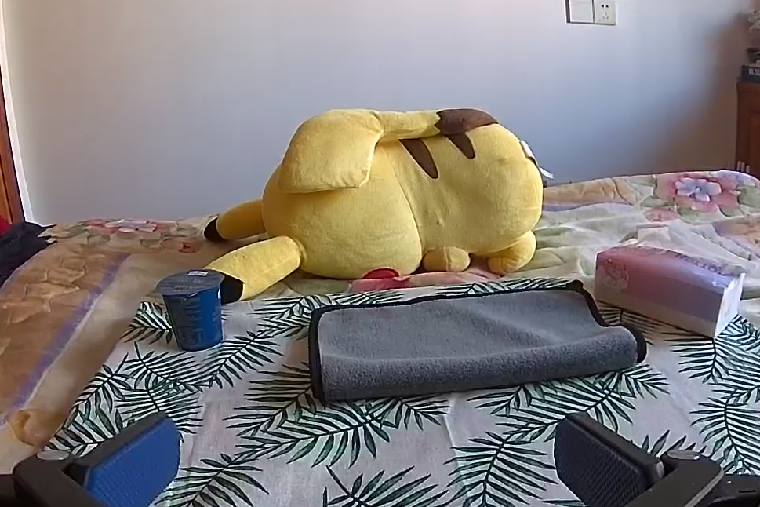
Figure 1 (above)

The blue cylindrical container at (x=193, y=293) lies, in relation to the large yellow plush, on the left side of it in the image.
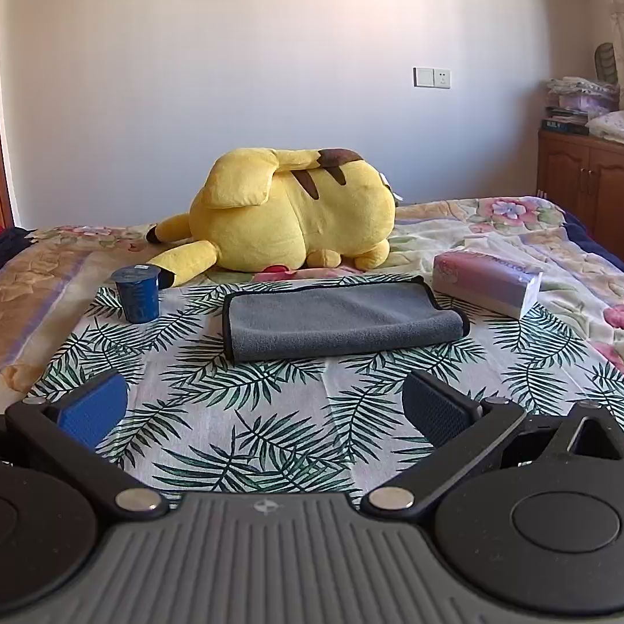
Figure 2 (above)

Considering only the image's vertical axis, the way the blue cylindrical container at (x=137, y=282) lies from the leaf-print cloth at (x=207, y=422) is up.
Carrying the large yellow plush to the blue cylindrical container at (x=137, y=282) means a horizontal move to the left in the frame.
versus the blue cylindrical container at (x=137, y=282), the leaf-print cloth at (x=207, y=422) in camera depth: closer
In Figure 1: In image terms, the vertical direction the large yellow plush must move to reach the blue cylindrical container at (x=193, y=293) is down.
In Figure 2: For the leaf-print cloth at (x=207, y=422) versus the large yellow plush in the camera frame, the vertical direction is down.
